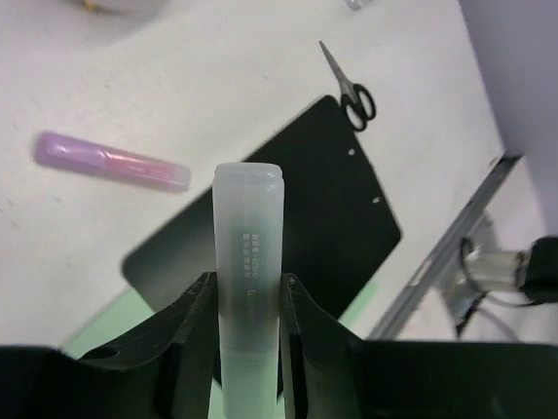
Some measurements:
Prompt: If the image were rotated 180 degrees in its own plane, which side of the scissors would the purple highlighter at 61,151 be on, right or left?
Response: Right

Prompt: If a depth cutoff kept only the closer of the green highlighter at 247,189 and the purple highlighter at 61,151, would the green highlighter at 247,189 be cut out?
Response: No

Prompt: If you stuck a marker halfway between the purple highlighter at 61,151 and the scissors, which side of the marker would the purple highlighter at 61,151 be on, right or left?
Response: Left

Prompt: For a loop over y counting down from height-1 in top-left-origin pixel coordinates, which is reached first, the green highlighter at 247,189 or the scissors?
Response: The green highlighter

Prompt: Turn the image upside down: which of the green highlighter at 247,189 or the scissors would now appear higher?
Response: The green highlighter

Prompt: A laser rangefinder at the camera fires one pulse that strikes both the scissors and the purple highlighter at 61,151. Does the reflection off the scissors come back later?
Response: Yes

